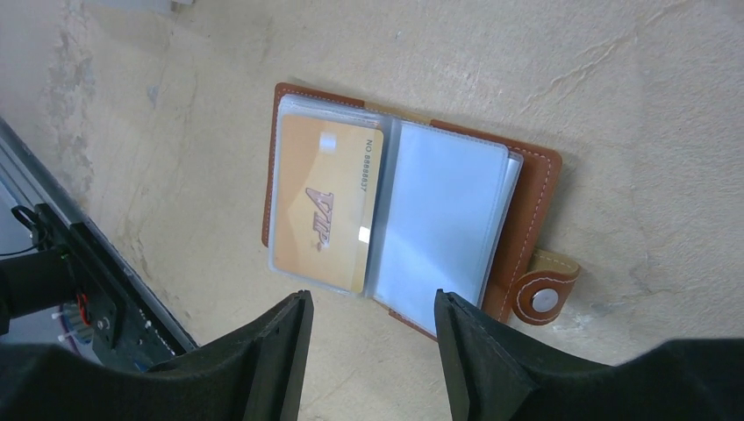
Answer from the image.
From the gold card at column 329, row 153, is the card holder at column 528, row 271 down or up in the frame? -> down
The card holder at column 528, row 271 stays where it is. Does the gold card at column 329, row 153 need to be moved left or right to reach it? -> right
